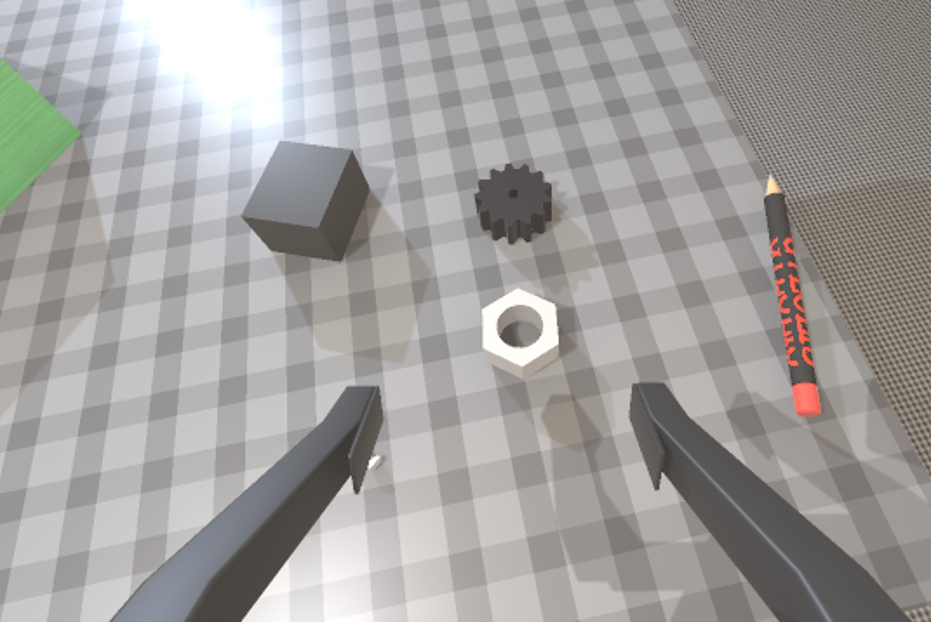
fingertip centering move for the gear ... 0.2 inches right / 0.7 inches up
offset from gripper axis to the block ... 4.3 inches left / 0.9 inches up
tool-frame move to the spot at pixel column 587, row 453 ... 1.6 inches right / 3.3 inches down / 2.9 inches forward
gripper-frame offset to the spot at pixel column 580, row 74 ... 2.2 inches right / 3.3 inches up / 11.0 inches forward
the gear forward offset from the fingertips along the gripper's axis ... 6.8 inches
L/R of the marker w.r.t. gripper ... Right
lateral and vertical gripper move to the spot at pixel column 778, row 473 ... 5.2 inches right / 3.4 inches down
